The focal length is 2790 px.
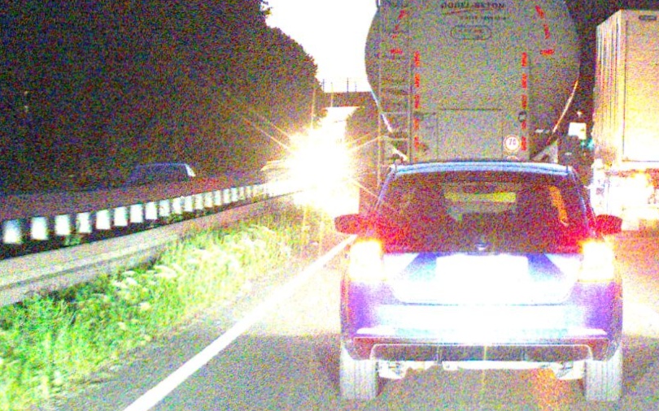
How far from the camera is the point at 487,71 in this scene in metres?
30.9

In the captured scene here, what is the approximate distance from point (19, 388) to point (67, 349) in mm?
2188

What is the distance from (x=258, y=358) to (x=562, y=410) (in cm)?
407

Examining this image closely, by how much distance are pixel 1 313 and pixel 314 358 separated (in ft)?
10.1

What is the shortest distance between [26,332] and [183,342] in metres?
2.85

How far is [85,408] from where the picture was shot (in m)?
16.2

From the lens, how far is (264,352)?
20.6 meters

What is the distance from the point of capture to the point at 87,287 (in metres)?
21.6

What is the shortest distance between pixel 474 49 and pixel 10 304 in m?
13.8

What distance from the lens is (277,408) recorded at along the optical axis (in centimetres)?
1625

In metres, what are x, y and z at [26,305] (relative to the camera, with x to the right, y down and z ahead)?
(-2.00, 0.65, 18.54)

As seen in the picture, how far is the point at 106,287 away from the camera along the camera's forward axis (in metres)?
22.5

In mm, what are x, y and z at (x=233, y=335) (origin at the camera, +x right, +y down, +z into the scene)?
(-778, 1041, 22638)

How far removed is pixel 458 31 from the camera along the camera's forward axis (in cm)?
3105

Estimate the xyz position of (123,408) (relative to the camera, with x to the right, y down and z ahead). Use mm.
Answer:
(-1188, 1164, 16214)

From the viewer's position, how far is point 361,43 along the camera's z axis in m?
31.0

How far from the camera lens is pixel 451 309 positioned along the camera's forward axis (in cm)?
1535

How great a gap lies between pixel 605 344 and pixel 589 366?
15 cm
